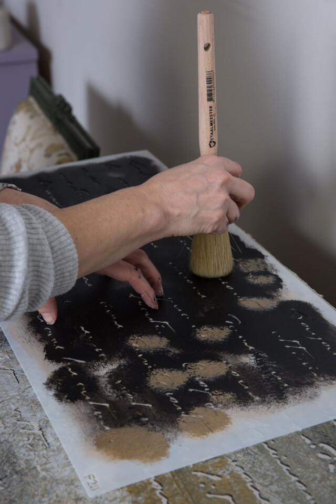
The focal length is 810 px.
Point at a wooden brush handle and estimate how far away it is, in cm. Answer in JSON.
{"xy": [207, 84], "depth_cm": 100.9}
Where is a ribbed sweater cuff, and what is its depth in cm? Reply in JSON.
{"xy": [58, 250], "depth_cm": 89.5}
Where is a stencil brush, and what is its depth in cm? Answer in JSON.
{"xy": [209, 245], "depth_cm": 106.0}
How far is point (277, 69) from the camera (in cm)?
118.2
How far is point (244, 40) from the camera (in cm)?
123.9
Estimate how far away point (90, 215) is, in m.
0.943
